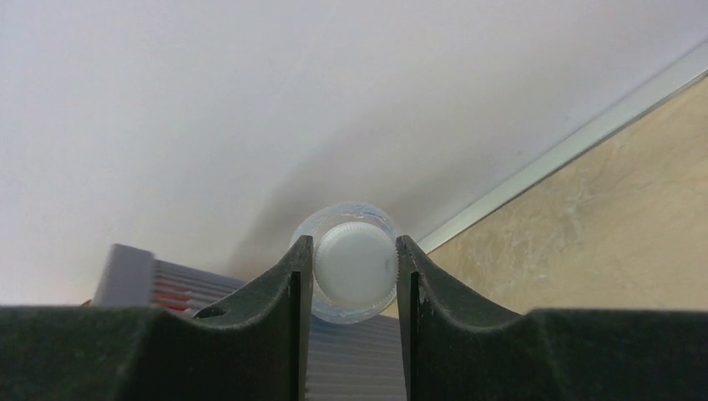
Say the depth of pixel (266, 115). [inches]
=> ~10.4 inches.
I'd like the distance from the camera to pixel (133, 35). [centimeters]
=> ~20.3 centimeters.
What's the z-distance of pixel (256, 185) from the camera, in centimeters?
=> ~32.5 centimeters.
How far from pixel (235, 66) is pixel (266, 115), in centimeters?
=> ~4.4 centimeters.
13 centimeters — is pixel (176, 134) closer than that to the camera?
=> No.
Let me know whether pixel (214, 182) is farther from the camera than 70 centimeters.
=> No.
